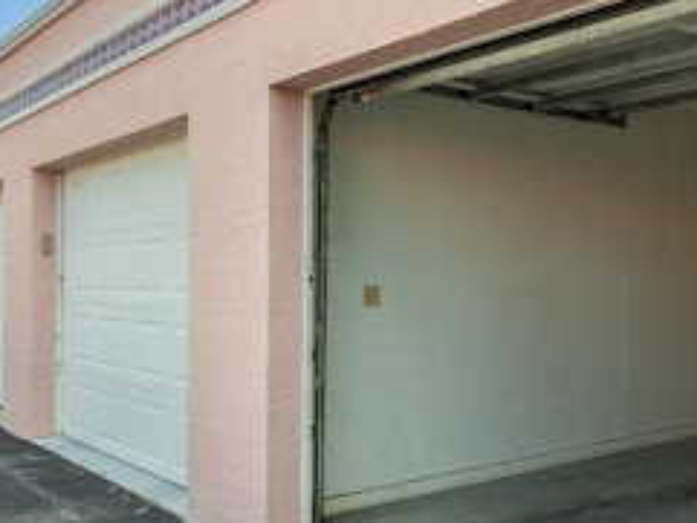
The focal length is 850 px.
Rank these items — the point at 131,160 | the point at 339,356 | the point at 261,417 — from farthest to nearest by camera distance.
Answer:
the point at 131,160 > the point at 339,356 > the point at 261,417

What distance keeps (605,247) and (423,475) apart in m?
2.56

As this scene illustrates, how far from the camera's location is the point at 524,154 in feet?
21.3

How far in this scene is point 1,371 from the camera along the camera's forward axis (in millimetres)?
9187

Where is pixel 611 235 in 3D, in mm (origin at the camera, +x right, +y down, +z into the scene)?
(2212, -210, 7107)

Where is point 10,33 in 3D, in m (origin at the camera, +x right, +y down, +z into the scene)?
(-3.29, -2.21, 8.40)

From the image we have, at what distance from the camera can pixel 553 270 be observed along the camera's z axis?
21.8ft

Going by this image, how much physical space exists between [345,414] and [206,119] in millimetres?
2057

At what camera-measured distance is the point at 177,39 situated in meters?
5.48

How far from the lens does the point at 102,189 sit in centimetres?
714

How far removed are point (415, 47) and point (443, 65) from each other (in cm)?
44

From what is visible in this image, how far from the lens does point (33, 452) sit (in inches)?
289

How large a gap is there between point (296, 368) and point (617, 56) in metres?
2.80

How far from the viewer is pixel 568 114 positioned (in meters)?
6.77

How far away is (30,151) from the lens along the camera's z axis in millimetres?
7947

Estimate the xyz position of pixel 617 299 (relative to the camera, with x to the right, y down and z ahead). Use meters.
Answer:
(2.27, 0.33, 7.13)

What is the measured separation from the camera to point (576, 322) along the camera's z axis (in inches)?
268

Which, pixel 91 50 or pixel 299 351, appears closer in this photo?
pixel 299 351

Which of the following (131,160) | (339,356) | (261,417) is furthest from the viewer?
(131,160)

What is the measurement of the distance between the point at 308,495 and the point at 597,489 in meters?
2.33

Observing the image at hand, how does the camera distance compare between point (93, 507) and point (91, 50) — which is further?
point (91, 50)

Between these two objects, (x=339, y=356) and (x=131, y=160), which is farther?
(x=131, y=160)

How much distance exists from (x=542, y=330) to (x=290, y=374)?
8.80 feet
